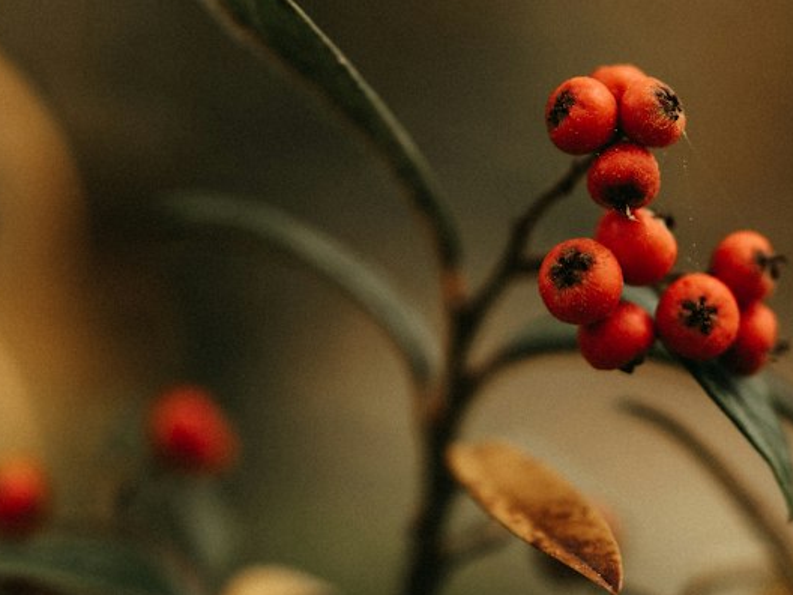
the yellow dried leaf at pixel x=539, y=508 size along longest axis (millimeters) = 18
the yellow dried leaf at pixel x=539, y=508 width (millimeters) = 6
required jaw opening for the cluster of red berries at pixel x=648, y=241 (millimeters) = 24
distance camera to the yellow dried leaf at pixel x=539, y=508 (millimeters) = 145
